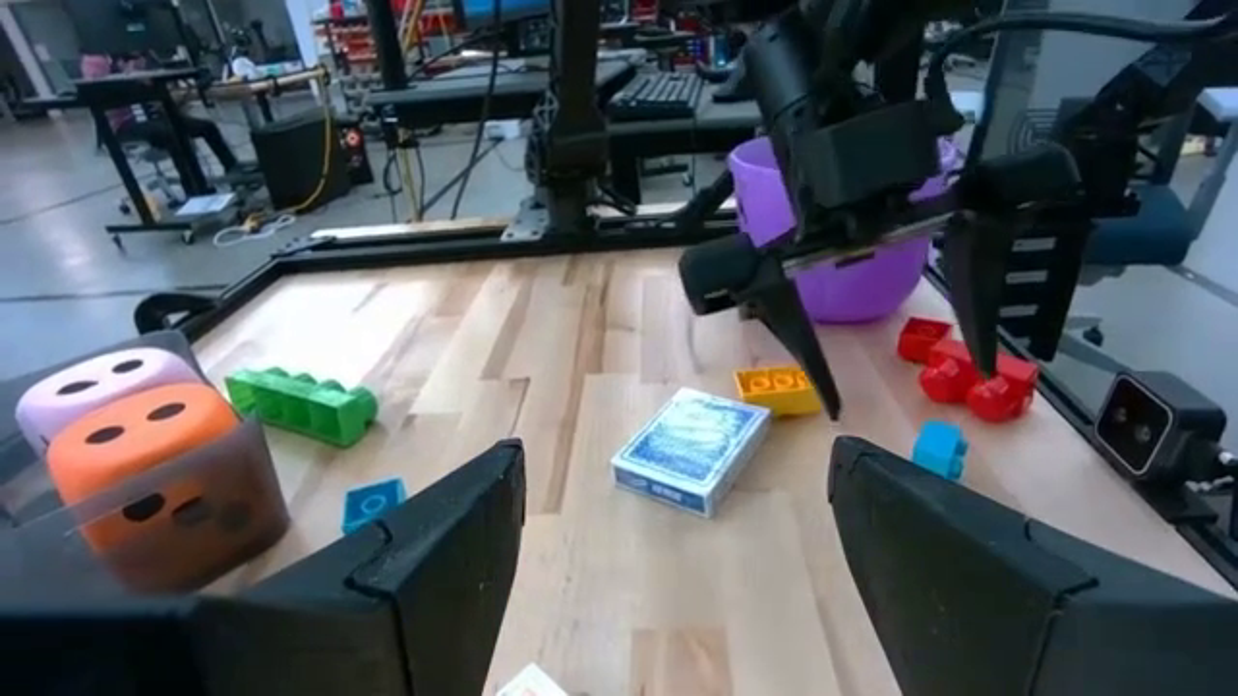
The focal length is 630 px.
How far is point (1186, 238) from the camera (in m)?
1.42
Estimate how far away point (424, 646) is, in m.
0.07
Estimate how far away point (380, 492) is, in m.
0.36
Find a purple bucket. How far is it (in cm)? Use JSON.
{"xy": [857, 292], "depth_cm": 50.5}
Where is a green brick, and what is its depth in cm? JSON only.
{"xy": [302, 405], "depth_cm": 44.4}
